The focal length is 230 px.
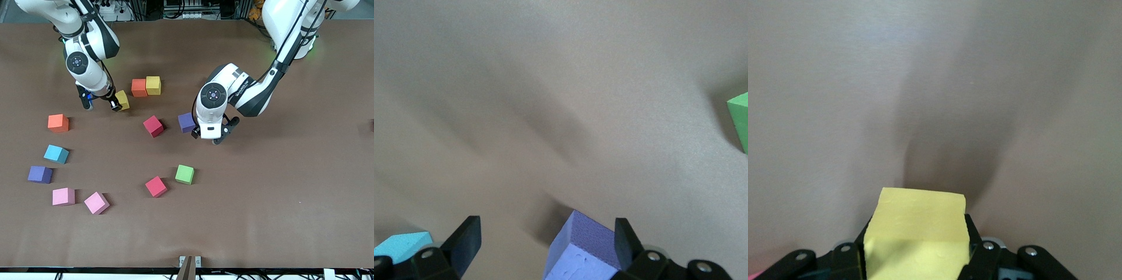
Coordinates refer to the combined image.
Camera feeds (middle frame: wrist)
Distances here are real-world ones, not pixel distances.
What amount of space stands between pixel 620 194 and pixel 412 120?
0.254 m

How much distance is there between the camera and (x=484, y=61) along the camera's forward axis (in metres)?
0.237

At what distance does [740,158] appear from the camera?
8.90 inches

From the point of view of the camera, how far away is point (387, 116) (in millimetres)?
268

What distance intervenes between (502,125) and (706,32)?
21.6cm

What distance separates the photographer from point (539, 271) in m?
0.294

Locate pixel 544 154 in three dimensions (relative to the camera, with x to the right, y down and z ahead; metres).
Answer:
(-0.018, 0.016, 0.253)

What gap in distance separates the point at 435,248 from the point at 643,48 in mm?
222

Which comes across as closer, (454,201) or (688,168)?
(688,168)

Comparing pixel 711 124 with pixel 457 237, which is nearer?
pixel 457 237

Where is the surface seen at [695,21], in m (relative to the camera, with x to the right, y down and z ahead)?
(0.120, -0.106, 0.202)

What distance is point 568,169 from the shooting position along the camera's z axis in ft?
0.832

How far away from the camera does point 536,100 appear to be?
0.240m

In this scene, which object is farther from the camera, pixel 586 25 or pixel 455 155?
pixel 455 155

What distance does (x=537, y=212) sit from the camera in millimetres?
273

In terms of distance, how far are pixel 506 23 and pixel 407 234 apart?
29.9 centimetres

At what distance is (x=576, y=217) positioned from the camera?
0.833 ft
